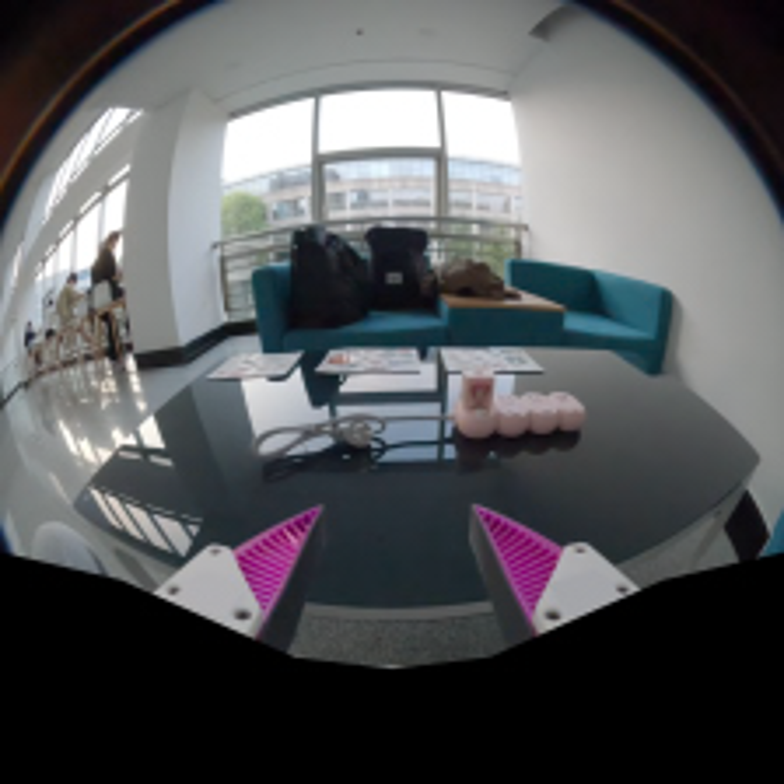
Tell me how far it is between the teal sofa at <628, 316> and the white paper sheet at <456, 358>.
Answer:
1.263 m.
